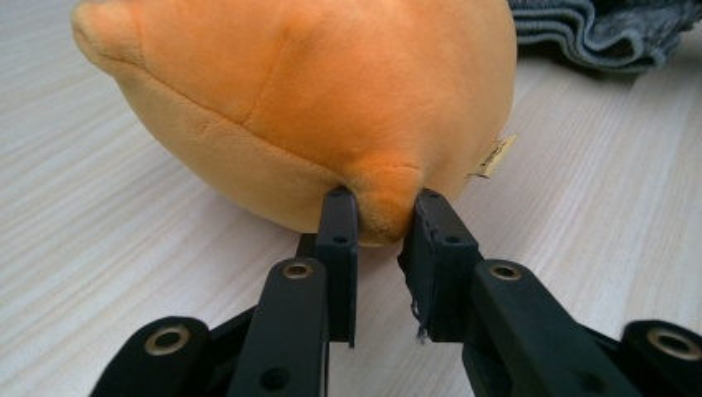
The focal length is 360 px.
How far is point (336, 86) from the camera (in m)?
0.097
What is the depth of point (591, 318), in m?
0.133
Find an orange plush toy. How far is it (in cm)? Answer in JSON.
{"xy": [305, 96], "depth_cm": 9.9}
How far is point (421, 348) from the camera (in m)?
0.126
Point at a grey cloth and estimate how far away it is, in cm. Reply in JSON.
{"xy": [615, 35], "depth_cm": 21.2}
